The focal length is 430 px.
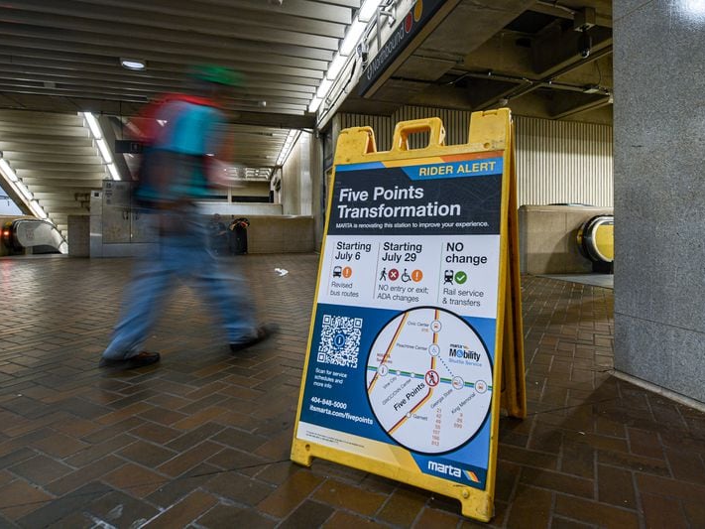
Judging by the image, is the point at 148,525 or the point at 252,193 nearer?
the point at 148,525

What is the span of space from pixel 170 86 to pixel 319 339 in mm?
12326

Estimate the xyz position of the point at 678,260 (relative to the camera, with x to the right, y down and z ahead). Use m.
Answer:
(1.82, -0.02, 2.42)

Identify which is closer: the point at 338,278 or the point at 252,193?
the point at 338,278

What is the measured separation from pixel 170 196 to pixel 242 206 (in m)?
30.5

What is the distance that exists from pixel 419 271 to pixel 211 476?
3.81ft

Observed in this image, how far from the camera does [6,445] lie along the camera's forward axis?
6.32 ft

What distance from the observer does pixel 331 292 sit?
183cm

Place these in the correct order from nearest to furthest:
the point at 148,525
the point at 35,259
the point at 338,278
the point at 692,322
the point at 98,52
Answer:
the point at 148,525
the point at 338,278
the point at 692,322
the point at 98,52
the point at 35,259

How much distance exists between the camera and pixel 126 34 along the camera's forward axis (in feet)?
28.1

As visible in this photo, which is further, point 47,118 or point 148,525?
point 47,118

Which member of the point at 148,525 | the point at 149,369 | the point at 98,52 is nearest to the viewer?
the point at 148,525

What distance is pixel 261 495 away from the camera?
157 cm

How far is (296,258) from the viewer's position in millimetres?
13649

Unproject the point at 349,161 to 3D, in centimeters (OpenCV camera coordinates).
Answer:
(-1, -46, 191)

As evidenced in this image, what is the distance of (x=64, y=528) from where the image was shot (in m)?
1.39

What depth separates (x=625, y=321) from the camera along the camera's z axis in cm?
276

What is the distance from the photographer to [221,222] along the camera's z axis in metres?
13.9

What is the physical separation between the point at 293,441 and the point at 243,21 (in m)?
8.66

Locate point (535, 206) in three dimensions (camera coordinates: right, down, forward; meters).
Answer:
(3.82, -1.20, 8.95)

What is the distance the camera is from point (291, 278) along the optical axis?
27.3ft

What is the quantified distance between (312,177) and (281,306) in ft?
37.8

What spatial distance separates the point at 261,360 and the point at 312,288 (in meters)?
3.84
